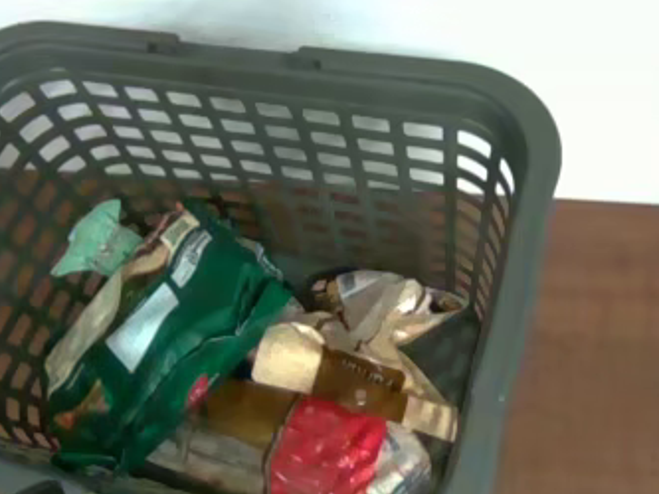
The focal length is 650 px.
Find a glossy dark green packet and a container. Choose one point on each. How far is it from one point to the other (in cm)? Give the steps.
Glossy dark green packet: pixel (185, 330), depth ≈ 43.9 cm
Container: pixel (373, 161), depth ≈ 47.0 cm
Gap in the image plane ≈ 17.7 cm
Depth gap = 47.0 − 43.9 = 3.1 cm
Distance = √(gap in the image plane² + depth gap²) = √(17.7² + 3.1²) = 18.0 cm
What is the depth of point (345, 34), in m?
0.520
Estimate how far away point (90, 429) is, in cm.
45.6
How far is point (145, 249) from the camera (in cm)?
51.3
